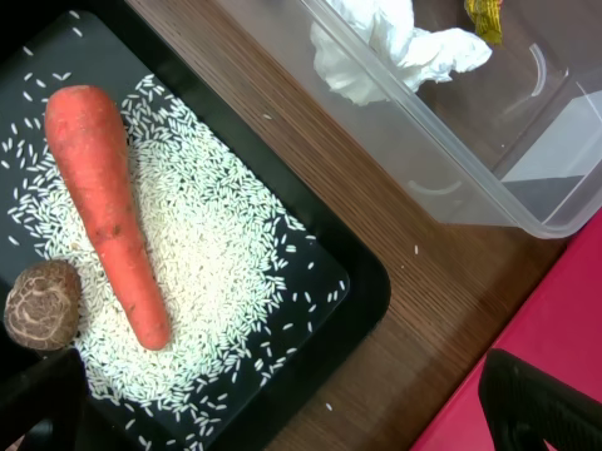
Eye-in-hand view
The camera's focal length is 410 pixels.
**Gripper-to-white tissue alignment offset, please. (Unit: inches) Round it.**
You'd go 3 in to the right and 2 in up.

**gripper to the yellow wrapper move?? left right up down fwd back
(Unit: inches) Round it.**
5 in to the right, 3 in up and 9 in forward in the hand's frame.

**how much further forward from fingertips to the white tissue
(Unit: inches) Round it.**
Roughly 7 in ahead of the tips.

